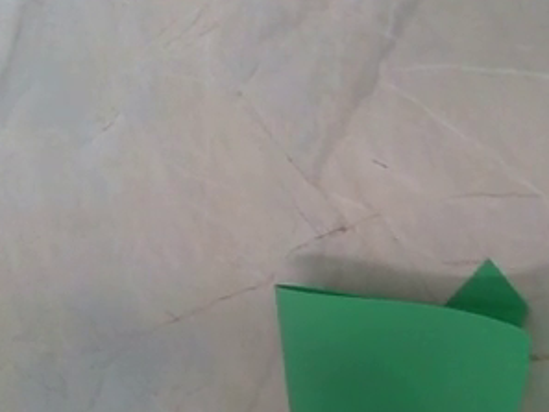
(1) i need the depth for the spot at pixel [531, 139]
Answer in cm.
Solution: 16.4 cm.
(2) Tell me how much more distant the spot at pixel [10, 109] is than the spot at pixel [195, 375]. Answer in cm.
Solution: 8.4 cm.
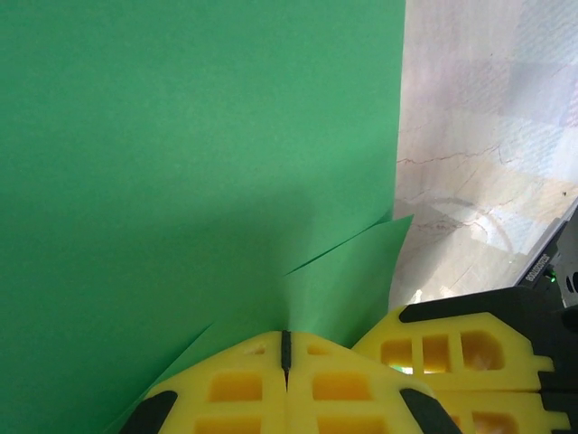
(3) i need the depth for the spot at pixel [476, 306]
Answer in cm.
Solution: 10.0 cm.
